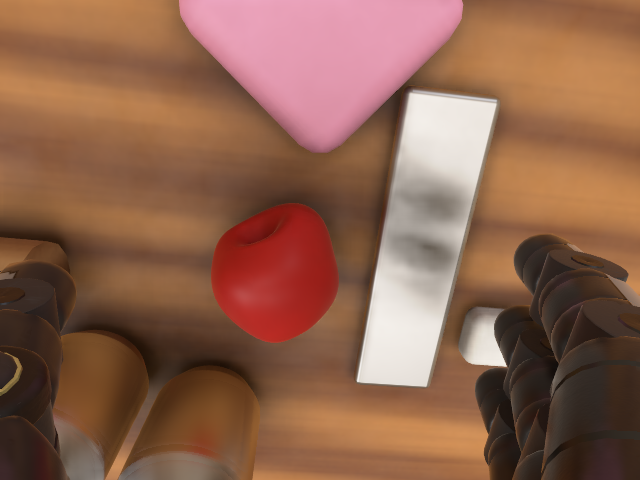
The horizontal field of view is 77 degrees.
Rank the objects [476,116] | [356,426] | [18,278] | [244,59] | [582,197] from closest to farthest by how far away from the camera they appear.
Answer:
[18,278], [244,59], [476,116], [582,197], [356,426]

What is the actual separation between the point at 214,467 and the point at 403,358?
0.109m

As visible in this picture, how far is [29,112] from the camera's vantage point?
0.584ft

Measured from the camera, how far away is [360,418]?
0.246 meters

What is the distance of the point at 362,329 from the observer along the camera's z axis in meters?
0.218

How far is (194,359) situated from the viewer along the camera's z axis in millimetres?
226

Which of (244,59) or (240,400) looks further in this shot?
(240,400)

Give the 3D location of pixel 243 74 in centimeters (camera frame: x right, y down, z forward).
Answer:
(-2.9, -6.4, 15.6)

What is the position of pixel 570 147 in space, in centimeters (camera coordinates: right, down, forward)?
(12.0, -4.4, 19.4)

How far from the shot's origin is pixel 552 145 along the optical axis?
0.193 metres

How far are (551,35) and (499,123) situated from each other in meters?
0.041

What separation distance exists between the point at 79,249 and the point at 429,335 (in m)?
0.185

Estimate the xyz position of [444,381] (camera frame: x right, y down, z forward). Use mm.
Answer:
(73, 83, 239)

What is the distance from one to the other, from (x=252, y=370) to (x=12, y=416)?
6.18 inches

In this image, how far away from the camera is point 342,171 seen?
19.3 centimetres

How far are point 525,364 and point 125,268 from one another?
0.183 metres

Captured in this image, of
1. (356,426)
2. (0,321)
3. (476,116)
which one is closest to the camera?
(0,321)

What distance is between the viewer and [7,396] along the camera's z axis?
0.083m

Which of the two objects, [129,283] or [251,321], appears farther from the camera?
[129,283]

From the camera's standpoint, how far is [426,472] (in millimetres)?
264

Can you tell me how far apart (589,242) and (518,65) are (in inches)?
3.93

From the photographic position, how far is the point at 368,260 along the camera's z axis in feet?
0.688

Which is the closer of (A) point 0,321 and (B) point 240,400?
(A) point 0,321
